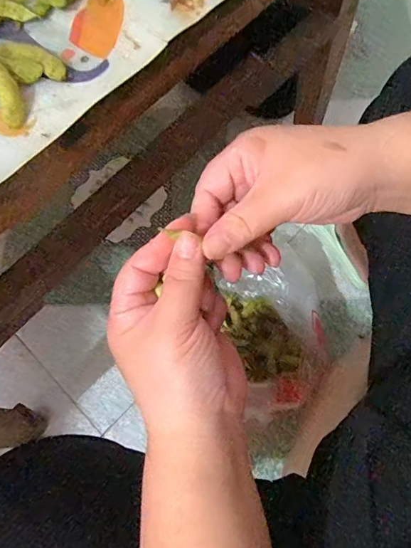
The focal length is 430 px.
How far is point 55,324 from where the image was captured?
0.760 meters

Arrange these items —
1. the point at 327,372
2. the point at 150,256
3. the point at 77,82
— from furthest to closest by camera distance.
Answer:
the point at 327,372, the point at 77,82, the point at 150,256

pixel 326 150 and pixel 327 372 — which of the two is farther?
pixel 327 372

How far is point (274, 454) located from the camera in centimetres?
68.2

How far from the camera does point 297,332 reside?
0.679m

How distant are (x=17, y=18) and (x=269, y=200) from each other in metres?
0.218

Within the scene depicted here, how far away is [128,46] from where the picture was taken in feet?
0.902

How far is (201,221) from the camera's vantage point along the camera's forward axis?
0.243 meters

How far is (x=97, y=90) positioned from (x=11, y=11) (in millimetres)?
91

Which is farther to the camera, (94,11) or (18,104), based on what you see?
(94,11)

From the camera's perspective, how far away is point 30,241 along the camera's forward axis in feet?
1.335

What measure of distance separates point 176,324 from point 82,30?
0.694 ft

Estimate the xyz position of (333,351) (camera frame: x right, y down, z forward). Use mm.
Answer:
(204, 122, 680)

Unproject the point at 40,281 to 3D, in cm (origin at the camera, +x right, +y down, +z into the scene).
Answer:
(-16.2, 0.7, 42.8)

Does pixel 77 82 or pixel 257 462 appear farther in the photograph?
pixel 257 462

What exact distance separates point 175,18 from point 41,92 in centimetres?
10.0

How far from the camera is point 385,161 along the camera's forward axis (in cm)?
22.2

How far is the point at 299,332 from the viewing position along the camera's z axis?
67.9 centimetres

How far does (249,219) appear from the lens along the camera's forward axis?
0.740 ft

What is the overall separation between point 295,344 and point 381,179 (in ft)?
1.583

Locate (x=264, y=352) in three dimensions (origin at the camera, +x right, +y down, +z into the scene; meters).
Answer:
(0.092, 0.122, 0.670)

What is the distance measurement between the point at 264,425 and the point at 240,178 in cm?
53.6

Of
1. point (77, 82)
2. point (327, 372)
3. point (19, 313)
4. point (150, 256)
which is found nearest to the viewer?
point (150, 256)
